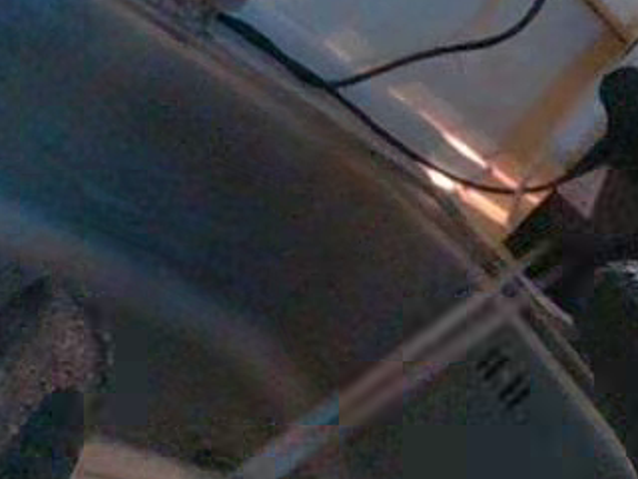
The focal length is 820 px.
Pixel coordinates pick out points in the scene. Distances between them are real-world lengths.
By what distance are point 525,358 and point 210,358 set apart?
0.720 feet

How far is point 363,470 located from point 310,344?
10.2cm

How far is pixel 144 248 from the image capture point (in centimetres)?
55.1

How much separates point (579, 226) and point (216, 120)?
28.4cm

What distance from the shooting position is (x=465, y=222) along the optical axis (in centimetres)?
64.5

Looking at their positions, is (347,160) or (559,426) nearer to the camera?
(559,426)

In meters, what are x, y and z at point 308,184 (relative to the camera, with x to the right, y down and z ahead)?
(-0.008, -0.038, 0.572)

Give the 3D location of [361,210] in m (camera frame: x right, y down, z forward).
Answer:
(0.031, -0.020, 0.587)

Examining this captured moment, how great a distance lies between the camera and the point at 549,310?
0.578 m

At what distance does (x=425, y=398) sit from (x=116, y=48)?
1.012 ft

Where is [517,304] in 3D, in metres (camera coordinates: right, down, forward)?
(0.136, 0.046, 0.552)

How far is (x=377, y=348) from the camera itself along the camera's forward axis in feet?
1.952

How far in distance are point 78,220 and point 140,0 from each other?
146mm

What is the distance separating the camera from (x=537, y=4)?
0.587 metres

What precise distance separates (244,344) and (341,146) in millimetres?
163

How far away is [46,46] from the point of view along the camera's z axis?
458mm

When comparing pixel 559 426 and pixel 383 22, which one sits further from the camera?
pixel 383 22

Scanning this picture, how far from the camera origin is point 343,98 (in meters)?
0.650

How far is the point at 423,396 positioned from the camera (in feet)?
1.831

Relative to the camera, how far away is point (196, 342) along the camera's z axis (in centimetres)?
57.4

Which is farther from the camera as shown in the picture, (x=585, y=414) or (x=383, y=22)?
(x=383, y=22)
